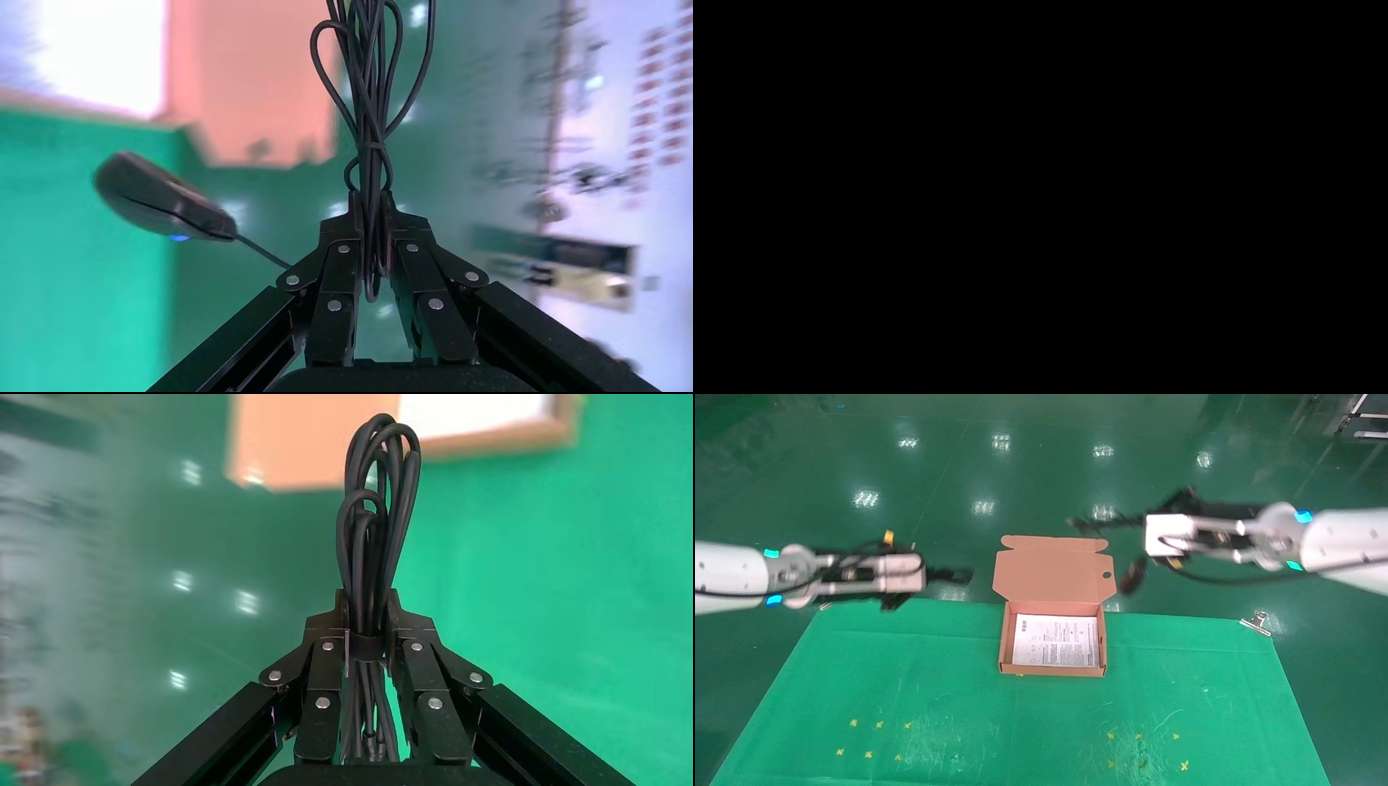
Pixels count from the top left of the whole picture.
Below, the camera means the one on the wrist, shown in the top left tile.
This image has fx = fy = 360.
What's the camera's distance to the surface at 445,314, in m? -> 0.085
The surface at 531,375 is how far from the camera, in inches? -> 3.2
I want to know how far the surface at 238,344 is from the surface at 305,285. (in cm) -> 2.5
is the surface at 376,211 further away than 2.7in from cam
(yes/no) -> Yes
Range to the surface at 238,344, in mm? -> 79
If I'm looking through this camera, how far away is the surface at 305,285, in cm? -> 9.9
